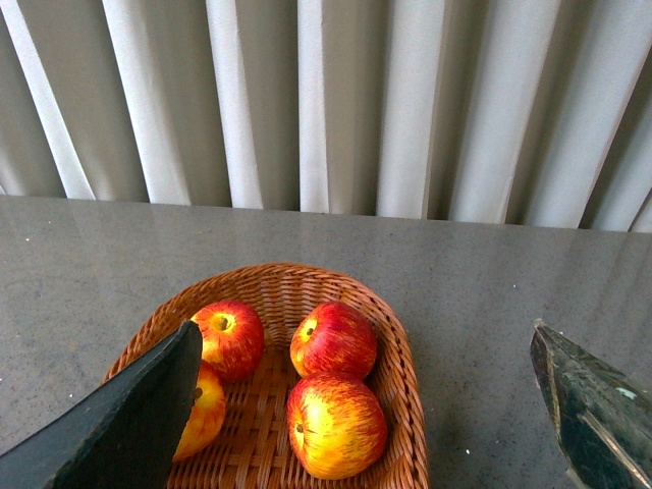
1. pointing at the wicker basket at pixel (250,453): required horizontal and vertical move
left: 0.067 m, down: 0.225 m
2. In the left-right direction, how far is the apple at pixel (336,418) from the fingers?
left: 0.001 m
3. Wrist camera view: which way, up or down, to aim the gripper at the apple at pixel (336,418)?
down
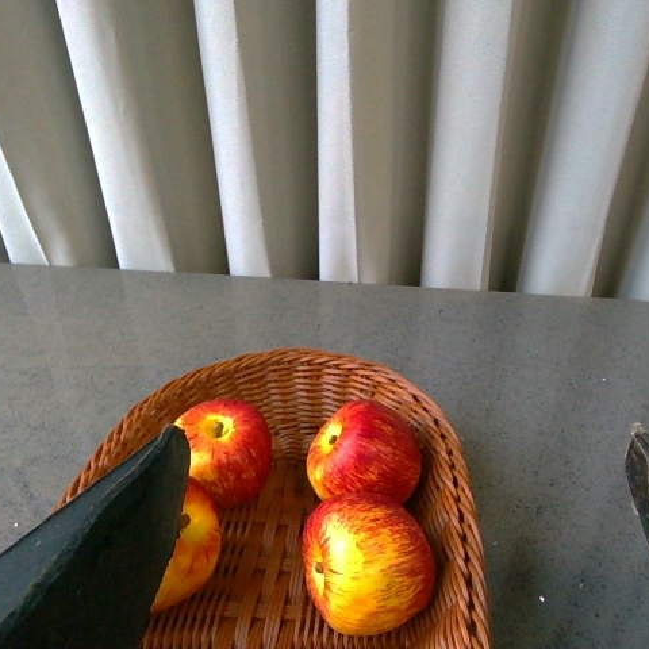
4. pointing at the apple at pixel (368,555): required horizontal and vertical move
left: 0.001 m, down: 0.159 m
5. In the left-right direction, how far is the wicker basket at pixel (253,602) from the fingers?
left: 0.067 m
6. Wrist camera view: which way, up or down, to aim the gripper at the wicker basket at pixel (253,602)?
down
